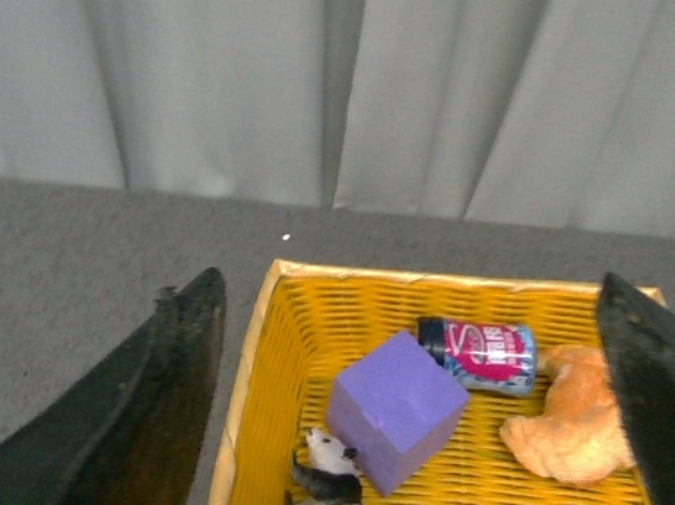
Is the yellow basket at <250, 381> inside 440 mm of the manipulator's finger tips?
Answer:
Yes.
